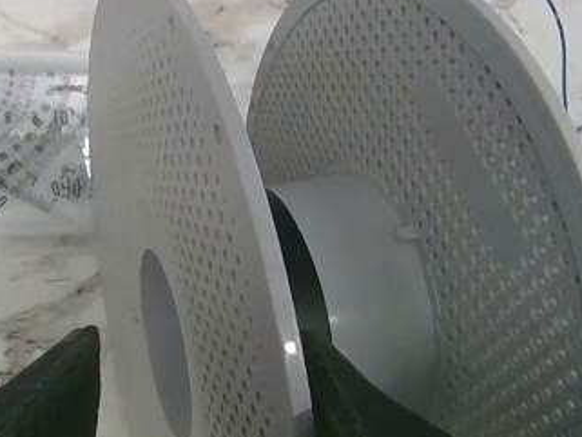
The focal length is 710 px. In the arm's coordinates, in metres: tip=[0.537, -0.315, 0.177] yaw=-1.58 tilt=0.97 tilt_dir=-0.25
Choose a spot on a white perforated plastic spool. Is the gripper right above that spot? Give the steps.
White perforated plastic spool: at (205, 336)
Spot straight below the gripper: (196, 345)
Error right in the image ≈ 0.003 m
Error up in the image ≈ 0.002 m
Image right, in the arm's axes = (cos(yaw), sin(yaw)) = (cos(-1.58), sin(-1.58)) = (-0.009, -1.000)
Image up, in the arm's axes = (-sin(yaw), cos(yaw)) = (1.000, -0.009)
Move = error right × image right + error up × image up = 0.003 × (-0.009, -1.000) + 0.002 × (1.000, -0.009) = (0.002, -0.003) m
New position = tip + move = (0.537, -0.315) + (0.002, -0.003) = (0.539, -0.318) m
Distance to move = √(0.002² + (-0.003)²) = 0.004 m
Lined up (within 0.02 m)? 0.004 < 0.02, so yes
